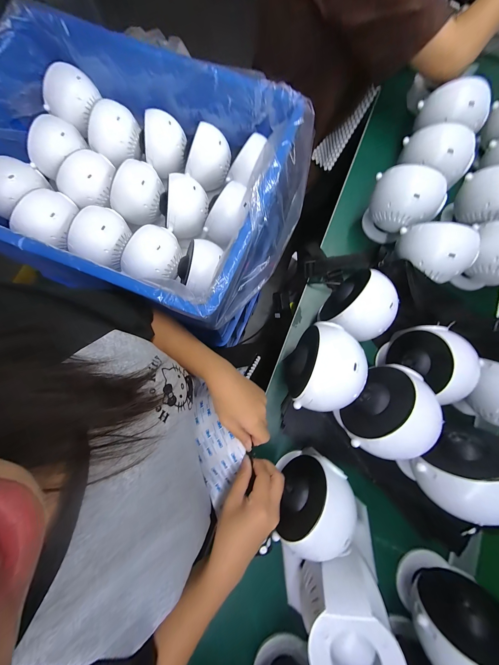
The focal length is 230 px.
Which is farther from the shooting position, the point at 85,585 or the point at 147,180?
the point at 147,180

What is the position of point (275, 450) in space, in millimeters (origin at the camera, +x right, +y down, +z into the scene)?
(44, 196, 390)

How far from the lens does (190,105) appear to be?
1.425 ft

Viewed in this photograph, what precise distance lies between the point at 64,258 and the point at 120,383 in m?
0.219

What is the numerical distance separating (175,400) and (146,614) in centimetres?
19.4

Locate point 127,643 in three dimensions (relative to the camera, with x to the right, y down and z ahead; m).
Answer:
(-0.105, 0.267, 0.202)

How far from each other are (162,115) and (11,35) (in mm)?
269

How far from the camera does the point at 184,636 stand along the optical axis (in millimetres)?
267

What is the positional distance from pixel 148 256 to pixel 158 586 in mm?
408

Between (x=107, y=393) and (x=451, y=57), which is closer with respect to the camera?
(x=107, y=393)

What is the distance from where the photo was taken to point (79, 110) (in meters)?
0.460

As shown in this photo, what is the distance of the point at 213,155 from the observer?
0.433 meters

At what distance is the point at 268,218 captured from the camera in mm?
363

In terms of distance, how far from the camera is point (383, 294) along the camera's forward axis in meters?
0.323

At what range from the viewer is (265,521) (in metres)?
0.260

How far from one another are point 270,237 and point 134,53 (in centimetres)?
41.3

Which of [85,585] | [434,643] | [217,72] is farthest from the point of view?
[217,72]

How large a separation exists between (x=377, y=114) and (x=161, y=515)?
92.6 centimetres

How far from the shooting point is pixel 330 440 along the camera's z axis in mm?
365

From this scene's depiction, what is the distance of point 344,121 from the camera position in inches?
23.28

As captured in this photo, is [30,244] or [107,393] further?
[30,244]

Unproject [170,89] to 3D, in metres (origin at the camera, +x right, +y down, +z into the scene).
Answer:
(-0.140, -0.429, 0.413)

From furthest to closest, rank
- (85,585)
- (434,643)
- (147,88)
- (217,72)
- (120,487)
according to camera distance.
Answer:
(147,88) → (217,72) → (434,643) → (120,487) → (85,585)
